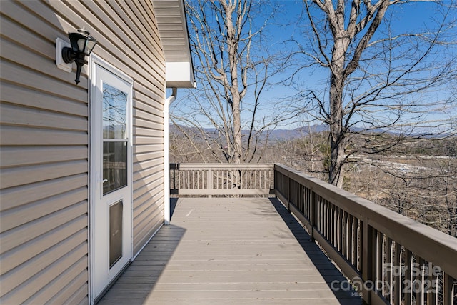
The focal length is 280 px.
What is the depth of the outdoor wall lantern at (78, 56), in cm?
188.6
